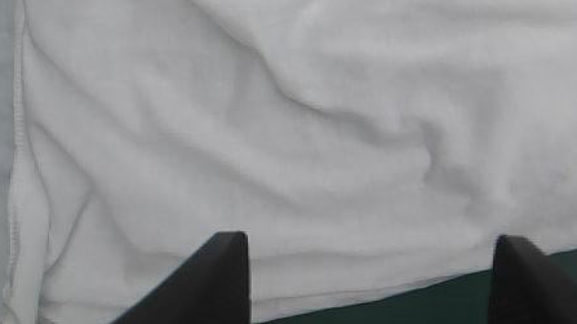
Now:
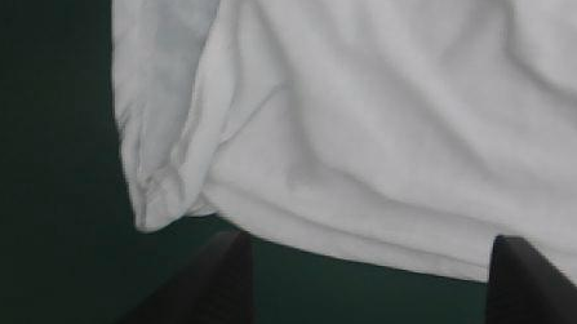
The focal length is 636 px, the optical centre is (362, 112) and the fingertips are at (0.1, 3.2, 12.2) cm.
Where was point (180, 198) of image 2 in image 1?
out of view
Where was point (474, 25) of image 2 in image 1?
[243, 78]
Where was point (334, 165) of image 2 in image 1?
[153, 251]
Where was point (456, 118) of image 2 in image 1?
[255, 167]
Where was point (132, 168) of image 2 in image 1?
out of view
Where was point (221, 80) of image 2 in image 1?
[33, 206]
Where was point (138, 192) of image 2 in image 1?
out of view
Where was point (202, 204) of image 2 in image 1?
out of view
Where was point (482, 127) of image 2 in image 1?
[280, 167]
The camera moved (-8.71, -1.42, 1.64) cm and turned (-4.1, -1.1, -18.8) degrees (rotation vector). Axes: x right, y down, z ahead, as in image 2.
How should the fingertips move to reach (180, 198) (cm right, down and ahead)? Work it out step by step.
Match in image 1: out of view, so can't triangulate
Depth by eye ≈ 27.8 cm
Right of the camera = (x - centre x) * depth / focal length = (180 - 362) * 27.8 / 636 = -8.0 cm
Down from the camera = (y - centre y) * depth / focal length = (198 - 112) * 27.8 / 636 = 3.8 cm
From the fingertips = (right, down, depth) - fingertips = (-8.0, 3.8, 27.8) - (0.1, 3.2, 12.2) = (-8.1, 0.6, 15.6) cm
Between the fingers? no
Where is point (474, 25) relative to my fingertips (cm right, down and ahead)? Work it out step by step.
Match in image 1: (243, 78)
Lens distortion: small
Corrected for the turn = (243, 78) rotated by (4.1, 1.1, 18.8) degrees = (279, -2)
Parallax in x = 279 - 474 = -195 px
Pixels from centre = 279 - 362 = -83 px
Depth = (focal length * move right - pixels from centre * move ahead) / parallax = (636 * (-8.71) - (-83) * 1.64) / (-195) = (-5539.56 - (-136.12)) / (-195) = -5403.44 / (-195) = 27.7 cm
Right of the camera = (x - centre x) * depth / focal length = (474 - 362) * 27.7 / 636 = 4.9 cm
Down from the camera = (y - centre y) * depth / focal length = (25 - 112) * 27.7 / 636 = -3.8 cm
From the fingertips = (right, down, depth) - fingertips = (4.9, -3.8, 27.7) - (0.1, 3.2, 12.2) = (4.8, -7.0, 15.5) cm
Between the fingers? no
